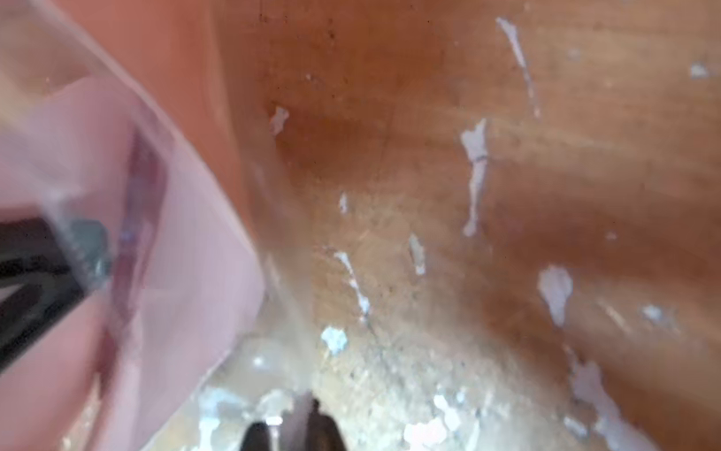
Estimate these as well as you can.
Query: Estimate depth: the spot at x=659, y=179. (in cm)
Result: Roughly 10.7cm
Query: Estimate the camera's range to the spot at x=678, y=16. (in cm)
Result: Roughly 10.2cm
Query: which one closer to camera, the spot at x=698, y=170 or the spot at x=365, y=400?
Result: The spot at x=698, y=170
